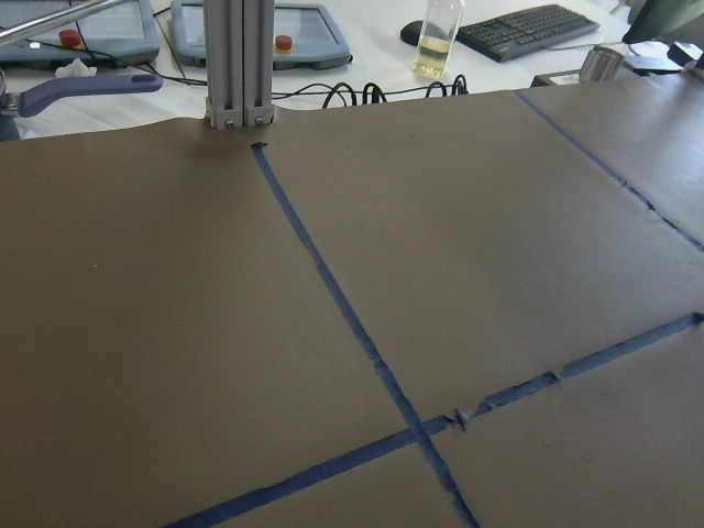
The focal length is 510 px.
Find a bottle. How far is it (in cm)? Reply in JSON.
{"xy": [448, 21], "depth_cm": 87.8}
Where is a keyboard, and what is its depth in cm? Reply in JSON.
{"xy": [512, 35], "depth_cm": 108.2}
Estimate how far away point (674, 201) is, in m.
0.59
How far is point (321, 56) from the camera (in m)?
0.87
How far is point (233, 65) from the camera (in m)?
0.50
